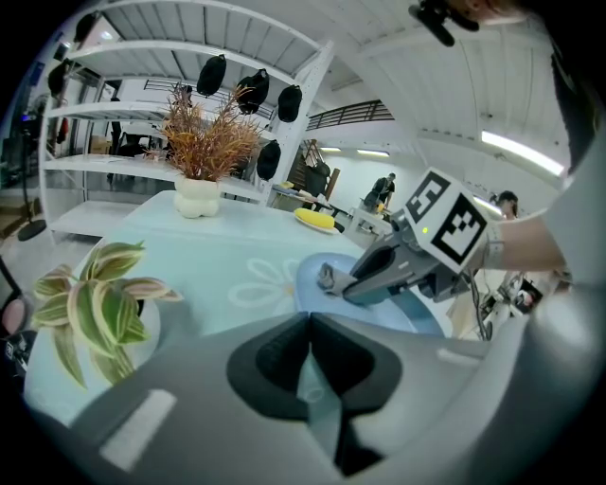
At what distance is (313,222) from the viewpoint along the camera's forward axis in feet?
1.718

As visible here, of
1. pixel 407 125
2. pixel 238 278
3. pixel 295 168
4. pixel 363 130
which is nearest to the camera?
pixel 238 278

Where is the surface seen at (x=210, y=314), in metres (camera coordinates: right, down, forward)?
(-0.095, 0.072, 0.117)

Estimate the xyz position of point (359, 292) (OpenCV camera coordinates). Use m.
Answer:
(0.069, 0.067, 0.176)

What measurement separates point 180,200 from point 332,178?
4263 mm

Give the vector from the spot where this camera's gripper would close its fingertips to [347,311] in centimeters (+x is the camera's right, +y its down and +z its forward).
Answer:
(4.9, 4.5, 7.6)

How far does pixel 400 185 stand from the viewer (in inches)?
137.82

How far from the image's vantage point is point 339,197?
512.1 centimetres

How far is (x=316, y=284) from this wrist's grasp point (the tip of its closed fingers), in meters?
0.103

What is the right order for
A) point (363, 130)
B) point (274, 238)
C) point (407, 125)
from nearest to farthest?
point (274, 238) → point (407, 125) → point (363, 130)

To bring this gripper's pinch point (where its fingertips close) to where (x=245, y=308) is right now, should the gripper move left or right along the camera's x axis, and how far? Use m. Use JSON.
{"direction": "left", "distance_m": 0.075}

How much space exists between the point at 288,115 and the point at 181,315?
1.097m

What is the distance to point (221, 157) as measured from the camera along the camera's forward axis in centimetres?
22.0

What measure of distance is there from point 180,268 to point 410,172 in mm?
4786

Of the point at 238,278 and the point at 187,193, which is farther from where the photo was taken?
the point at 187,193

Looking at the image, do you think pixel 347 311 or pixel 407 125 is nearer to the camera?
pixel 347 311

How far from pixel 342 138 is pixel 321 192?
13.559 ft

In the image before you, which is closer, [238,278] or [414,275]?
[414,275]

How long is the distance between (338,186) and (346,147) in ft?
5.010

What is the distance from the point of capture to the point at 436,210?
9.8 centimetres

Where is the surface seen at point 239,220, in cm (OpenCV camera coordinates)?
(-17.0, -5.4, 33.7)

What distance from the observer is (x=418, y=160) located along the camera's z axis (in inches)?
119.64

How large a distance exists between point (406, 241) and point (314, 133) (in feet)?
21.383

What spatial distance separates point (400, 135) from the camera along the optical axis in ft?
9.174

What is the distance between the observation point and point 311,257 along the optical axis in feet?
0.762

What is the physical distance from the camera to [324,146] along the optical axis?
5.311 metres

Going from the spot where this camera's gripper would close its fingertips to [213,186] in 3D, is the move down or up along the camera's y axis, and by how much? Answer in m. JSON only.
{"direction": "up", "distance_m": 0.170}
